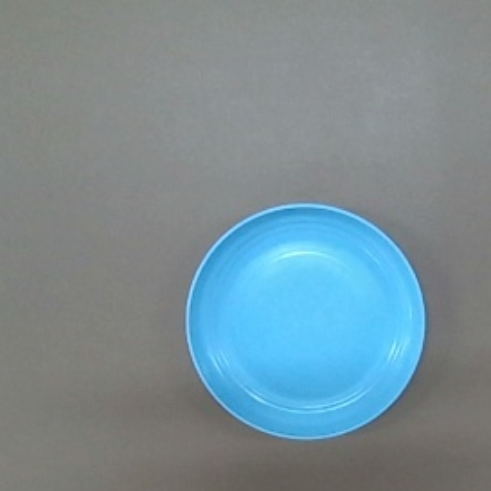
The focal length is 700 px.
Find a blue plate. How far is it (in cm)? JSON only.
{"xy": [304, 301], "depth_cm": 59.5}
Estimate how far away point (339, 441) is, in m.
0.623
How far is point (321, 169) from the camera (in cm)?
58.1
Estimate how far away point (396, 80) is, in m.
0.567
